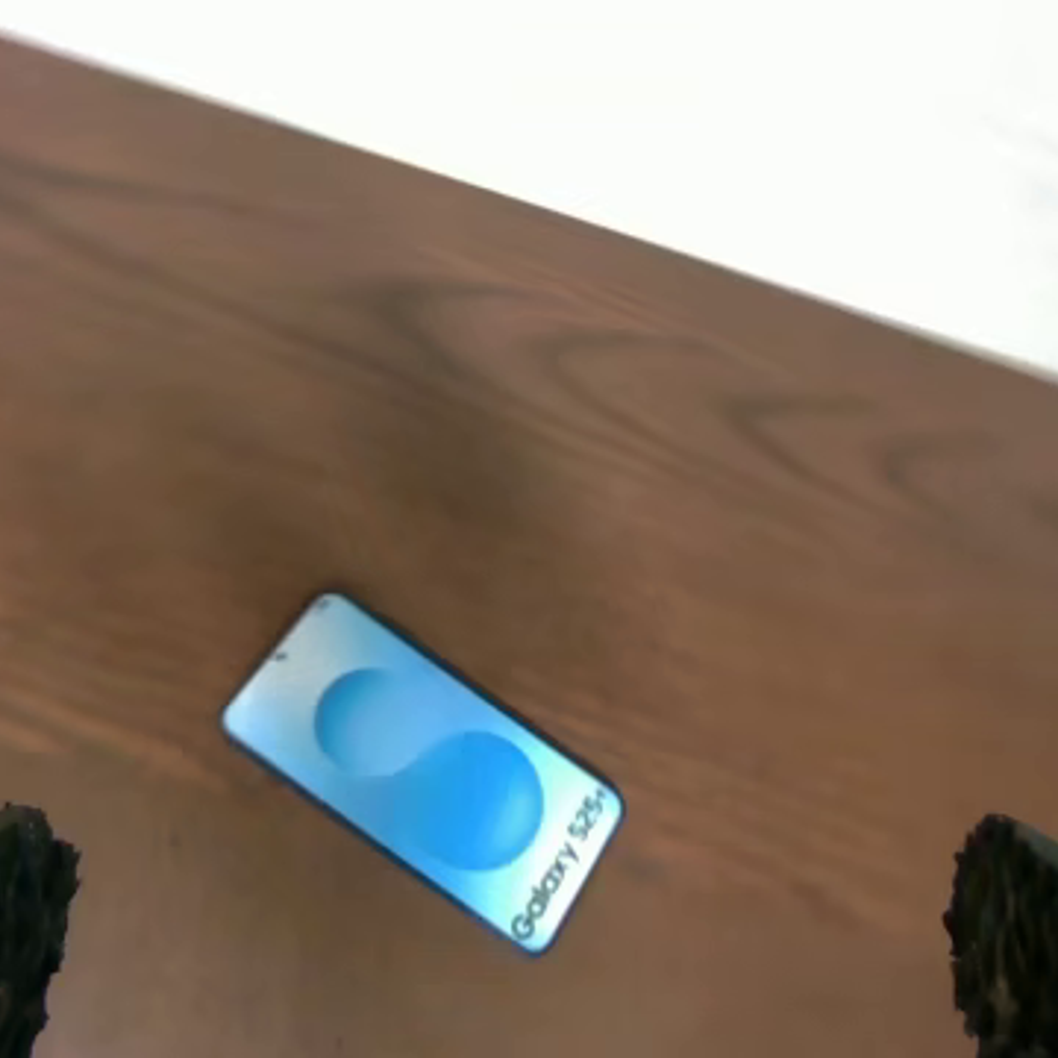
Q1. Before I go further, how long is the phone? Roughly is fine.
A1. 16 centimeters.

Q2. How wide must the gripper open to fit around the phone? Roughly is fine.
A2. 7 centimeters.

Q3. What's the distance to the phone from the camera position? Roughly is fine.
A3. 39 centimeters.

